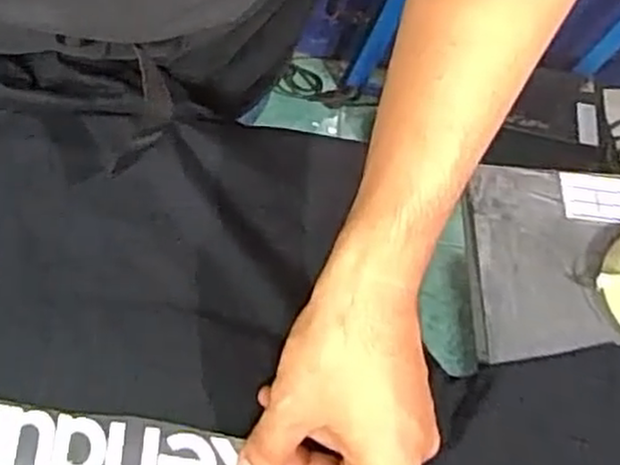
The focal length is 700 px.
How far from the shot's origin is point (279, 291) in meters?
0.456

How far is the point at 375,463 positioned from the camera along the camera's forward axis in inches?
14.48

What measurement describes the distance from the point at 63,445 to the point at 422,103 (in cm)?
26.7

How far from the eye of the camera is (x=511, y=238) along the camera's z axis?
51.0cm

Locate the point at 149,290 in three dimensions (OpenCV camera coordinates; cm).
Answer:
(-10.1, 3.6, 43.8)

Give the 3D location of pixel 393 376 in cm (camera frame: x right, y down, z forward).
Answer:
(3.4, 6.4, 36.0)

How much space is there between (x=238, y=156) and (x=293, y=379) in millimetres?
169

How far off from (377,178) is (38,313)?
0.220 meters

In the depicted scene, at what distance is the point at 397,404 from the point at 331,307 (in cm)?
5.1

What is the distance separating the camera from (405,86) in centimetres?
36.1

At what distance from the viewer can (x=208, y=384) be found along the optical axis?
42.3 centimetres

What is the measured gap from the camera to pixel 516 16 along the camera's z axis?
1.111 feet

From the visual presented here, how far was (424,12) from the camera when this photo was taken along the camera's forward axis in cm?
35.7

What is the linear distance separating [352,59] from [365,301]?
3.875 feet

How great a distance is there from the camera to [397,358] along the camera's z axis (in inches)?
14.26

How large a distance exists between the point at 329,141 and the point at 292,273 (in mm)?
104

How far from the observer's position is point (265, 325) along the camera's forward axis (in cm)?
44.5

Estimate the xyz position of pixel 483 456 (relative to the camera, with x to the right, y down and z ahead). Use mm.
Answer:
(89, 121, 456)
